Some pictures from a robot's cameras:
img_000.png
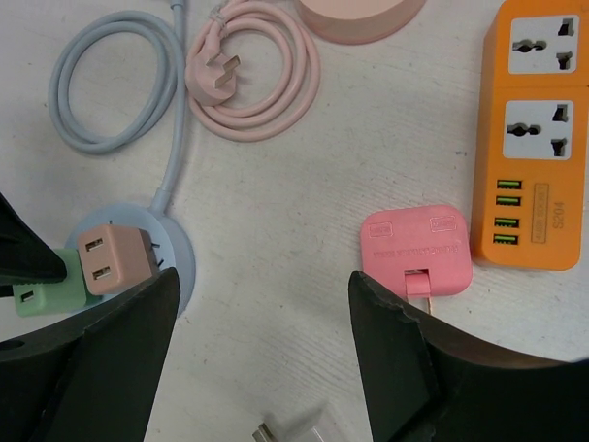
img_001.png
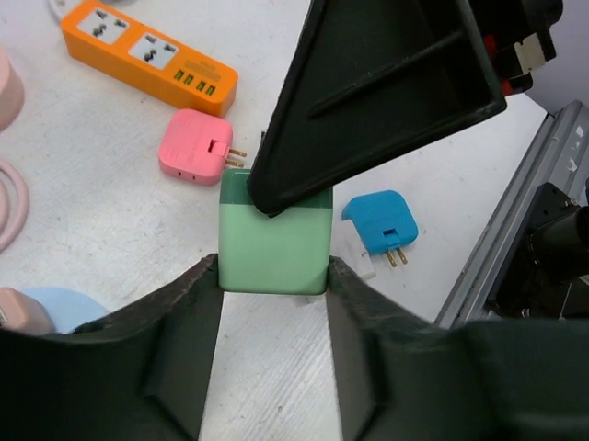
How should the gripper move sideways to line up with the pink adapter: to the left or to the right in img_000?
right
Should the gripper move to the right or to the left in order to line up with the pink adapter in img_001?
left
